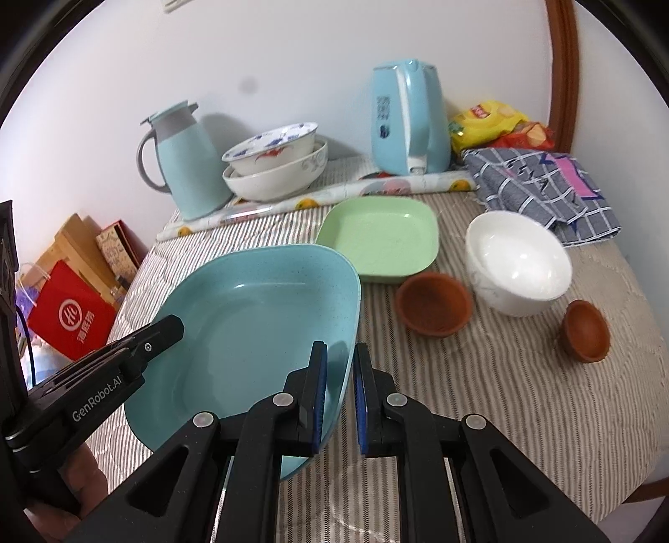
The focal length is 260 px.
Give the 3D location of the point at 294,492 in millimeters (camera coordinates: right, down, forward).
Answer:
(-37, 172, 161)

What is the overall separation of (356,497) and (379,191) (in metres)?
0.379

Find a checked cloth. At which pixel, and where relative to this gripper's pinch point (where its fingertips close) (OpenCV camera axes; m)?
[544,184], offset (0.319, -0.195, 0.157)

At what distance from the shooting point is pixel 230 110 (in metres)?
0.413

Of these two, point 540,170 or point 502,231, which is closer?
point 502,231

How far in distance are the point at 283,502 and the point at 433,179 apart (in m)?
0.441

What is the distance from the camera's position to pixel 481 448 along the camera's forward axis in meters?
0.051

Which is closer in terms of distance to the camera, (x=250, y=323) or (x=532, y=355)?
(x=250, y=323)

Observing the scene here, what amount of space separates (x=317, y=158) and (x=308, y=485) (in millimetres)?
418

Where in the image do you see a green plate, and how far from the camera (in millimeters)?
(383,238), 326 millimeters

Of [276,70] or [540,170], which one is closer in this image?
[540,170]

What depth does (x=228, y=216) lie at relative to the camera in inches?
15.85

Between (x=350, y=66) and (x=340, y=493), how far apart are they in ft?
2.044

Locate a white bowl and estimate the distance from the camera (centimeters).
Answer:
(519, 263), 23.7 centimeters

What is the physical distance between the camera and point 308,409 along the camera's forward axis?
0.072m

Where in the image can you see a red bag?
[69, 318]

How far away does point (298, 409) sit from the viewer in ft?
0.239

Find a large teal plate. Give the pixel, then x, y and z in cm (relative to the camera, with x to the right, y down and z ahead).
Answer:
[255,330], at (-5.3, 2.9, 15.5)

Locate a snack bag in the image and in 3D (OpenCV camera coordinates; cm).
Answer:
(489, 121), at (27.8, -30.4, 34.7)

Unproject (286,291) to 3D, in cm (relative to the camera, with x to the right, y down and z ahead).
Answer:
(-3.5, 0.4, 16.7)

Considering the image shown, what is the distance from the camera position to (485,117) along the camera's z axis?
1.159 feet

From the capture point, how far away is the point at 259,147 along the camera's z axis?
452 mm

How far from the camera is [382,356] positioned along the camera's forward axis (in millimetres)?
229
